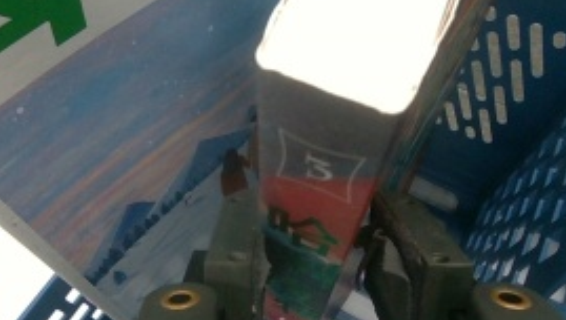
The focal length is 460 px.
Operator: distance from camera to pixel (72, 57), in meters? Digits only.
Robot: 0.119
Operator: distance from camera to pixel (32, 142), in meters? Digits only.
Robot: 0.122
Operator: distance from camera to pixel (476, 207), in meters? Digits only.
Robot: 0.302
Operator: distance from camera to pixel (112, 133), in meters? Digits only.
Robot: 0.145
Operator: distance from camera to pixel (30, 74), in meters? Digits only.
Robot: 0.112
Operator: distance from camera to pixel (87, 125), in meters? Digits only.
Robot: 0.135
